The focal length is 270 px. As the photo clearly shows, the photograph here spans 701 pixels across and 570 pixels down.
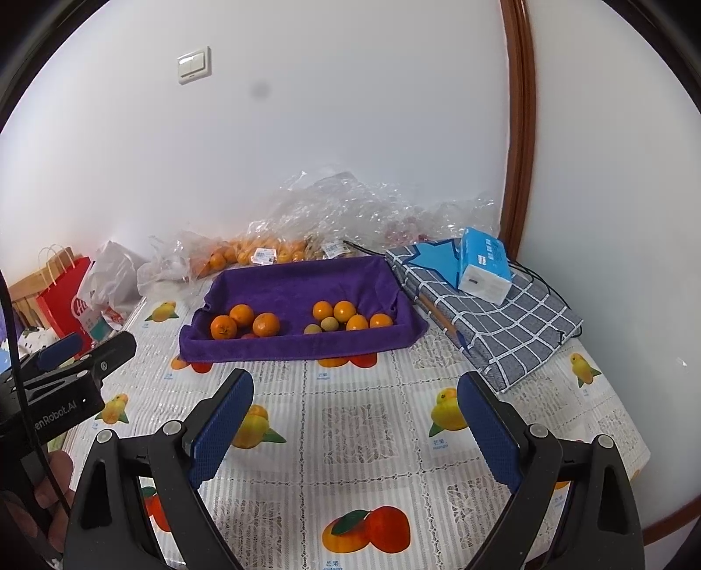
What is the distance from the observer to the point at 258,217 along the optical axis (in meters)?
0.613

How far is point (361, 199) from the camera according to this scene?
1.963 feet

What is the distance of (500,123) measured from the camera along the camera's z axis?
1.708ft

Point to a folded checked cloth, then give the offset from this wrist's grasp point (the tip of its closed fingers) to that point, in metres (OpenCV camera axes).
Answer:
[504,325], offset (0.235, 0.006, 0.253)

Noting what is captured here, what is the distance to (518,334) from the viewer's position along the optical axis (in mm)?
362

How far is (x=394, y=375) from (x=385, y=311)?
4.45 inches

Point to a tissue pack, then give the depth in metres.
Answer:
[484, 262], 0.413 metres

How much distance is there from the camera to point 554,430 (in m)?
0.239

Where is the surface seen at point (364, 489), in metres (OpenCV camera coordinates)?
(0.009, 0.190, 0.219)

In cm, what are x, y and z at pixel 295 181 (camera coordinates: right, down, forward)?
(-14.2, -27.7, 58.5)

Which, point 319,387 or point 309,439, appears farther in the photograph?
point 319,387

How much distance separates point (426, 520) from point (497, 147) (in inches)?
30.70

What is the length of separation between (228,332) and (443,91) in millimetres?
682

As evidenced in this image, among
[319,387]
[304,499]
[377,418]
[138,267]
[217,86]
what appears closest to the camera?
[304,499]

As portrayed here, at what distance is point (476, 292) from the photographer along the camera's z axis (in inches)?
16.92

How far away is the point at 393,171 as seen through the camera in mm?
594

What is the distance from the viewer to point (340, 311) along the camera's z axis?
1.334 ft

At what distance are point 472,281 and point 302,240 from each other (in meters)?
0.376

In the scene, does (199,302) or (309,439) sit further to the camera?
(199,302)
